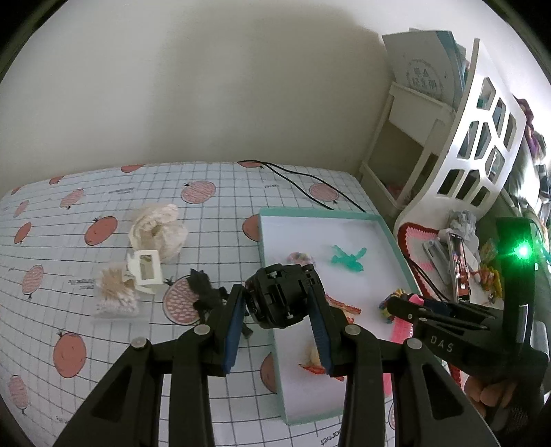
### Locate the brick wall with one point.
I can't tell, because I don't see any brick wall.

